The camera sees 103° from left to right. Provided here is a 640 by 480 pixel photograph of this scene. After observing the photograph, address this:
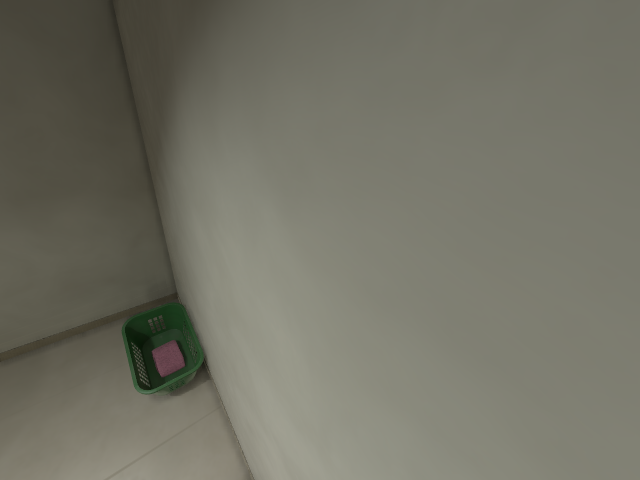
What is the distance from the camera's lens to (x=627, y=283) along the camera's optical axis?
0.12m

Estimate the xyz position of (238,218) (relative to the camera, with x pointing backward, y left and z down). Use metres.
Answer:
(-0.526, 0.170, -0.045)

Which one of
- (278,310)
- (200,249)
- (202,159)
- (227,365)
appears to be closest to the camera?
(278,310)

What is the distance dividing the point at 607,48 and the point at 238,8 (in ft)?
1.25

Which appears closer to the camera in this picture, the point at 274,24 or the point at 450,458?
the point at 450,458

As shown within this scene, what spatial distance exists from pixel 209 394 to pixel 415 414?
6.379 feet

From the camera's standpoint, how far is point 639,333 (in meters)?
0.12

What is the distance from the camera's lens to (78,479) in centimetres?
134.3

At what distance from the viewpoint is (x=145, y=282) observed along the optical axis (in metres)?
1.93

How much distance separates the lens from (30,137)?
3.577 feet

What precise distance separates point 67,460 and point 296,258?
6.752 feet

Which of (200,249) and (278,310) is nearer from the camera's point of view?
(278,310)

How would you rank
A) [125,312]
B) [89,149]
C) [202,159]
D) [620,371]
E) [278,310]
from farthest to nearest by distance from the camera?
[125,312] → [89,149] → [202,159] → [278,310] → [620,371]

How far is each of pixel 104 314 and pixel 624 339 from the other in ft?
8.36

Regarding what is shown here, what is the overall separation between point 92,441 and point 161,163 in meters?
1.67

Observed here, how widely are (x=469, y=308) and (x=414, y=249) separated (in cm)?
5.9

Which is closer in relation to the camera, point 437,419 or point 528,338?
point 528,338

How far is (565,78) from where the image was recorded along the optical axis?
0.12m

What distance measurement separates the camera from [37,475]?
132.2 centimetres

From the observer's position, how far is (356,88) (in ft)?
0.71

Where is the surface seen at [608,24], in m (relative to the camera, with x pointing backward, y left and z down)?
(-0.109, -0.124, -0.093)

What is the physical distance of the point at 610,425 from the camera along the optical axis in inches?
5.64

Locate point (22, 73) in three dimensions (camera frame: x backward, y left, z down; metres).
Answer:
(-0.971, 1.147, -0.642)
